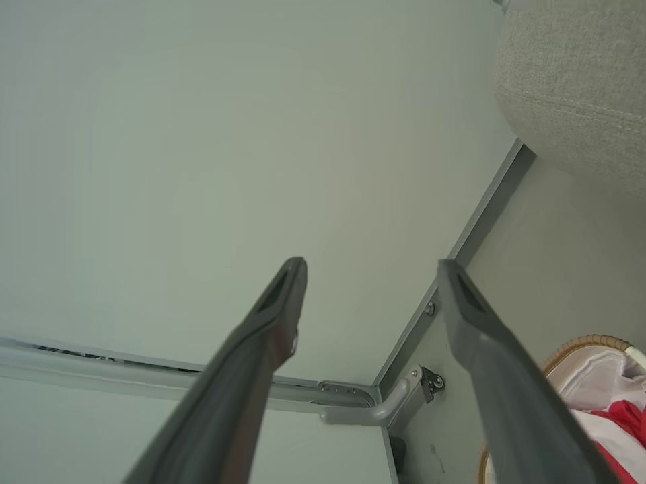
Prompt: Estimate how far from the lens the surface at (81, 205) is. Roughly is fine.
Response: About 64 cm.

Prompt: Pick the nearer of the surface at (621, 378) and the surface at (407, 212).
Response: The surface at (621, 378).

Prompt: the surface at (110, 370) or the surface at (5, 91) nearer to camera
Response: The surface at (5, 91).

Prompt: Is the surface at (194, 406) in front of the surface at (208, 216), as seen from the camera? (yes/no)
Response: Yes.

